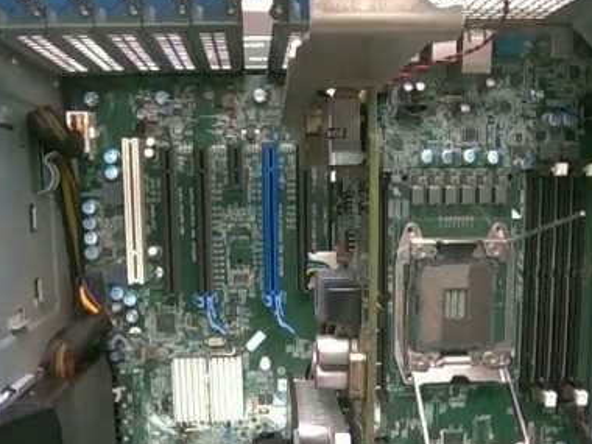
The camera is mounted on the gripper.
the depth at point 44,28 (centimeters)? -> 26 cm.
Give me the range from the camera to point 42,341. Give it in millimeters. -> 317 mm.
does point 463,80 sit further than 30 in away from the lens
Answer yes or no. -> No.
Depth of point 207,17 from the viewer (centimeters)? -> 27 cm.
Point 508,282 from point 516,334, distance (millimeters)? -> 34 mm.
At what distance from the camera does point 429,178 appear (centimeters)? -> 38 cm.
